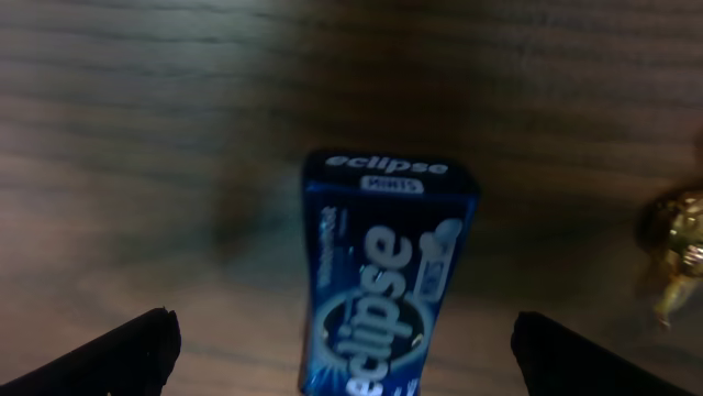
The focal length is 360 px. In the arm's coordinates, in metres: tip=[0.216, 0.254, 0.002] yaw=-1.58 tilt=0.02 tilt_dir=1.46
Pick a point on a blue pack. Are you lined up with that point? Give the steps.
Blue pack: pixel (387, 288)
Spot straight below the gripper: (350, 312)
Gap right in the picture ≈ 0.009 m
Gap up in the picture ≈ 0.012 m
Picture right, in the arm's axes = (cos(yaw), sin(yaw)) = (cos(-1.58), sin(-1.58)) = (-0.009, -1.000)
Picture up, in the arm's axes = (-sin(yaw), cos(yaw)) = (1.000, -0.009)
Move = gap right * picture right + gap up * picture up = 0.009 * (-0.009, -1.000) + 0.012 * (1.000, -0.009) = (0.012, -0.009) m
New position = tip + move = (0.216, 0.254) + (0.012, -0.009) = (0.228, 0.245) m
Distance to move = sqrt(0.012^2 + (-0.009)^2) = 0.015 m
Lined up (within 0.02 m)? 0.015 < 0.02, so yes
